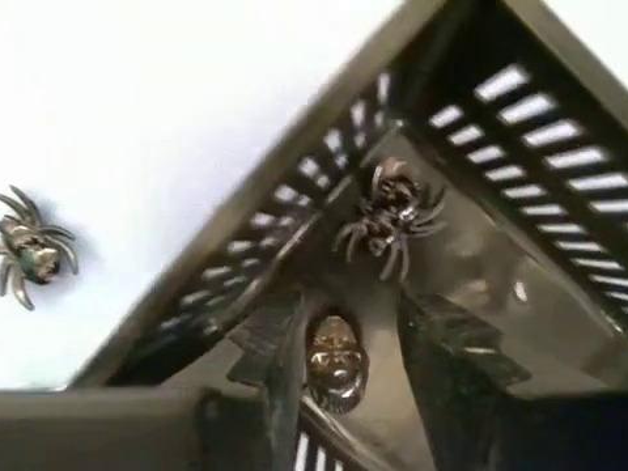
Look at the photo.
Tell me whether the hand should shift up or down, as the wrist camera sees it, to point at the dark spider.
up

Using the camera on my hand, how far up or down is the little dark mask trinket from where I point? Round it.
2 centimeters down

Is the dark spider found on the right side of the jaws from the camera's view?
yes

